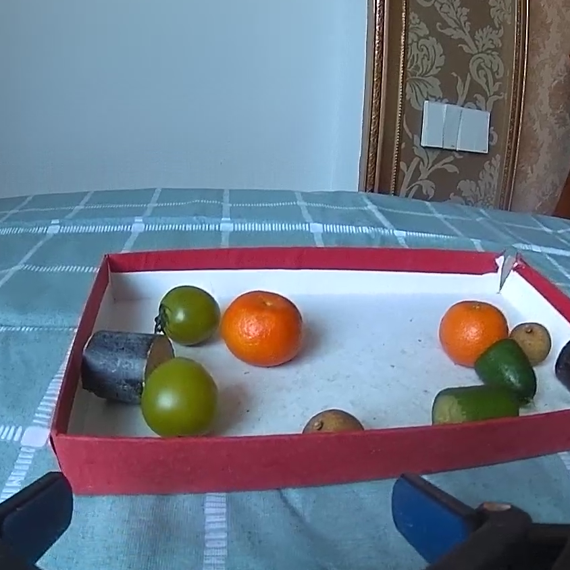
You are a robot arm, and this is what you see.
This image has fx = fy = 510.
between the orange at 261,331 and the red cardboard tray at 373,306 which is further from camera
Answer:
It would be the red cardboard tray.
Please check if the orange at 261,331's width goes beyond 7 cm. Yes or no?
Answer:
No
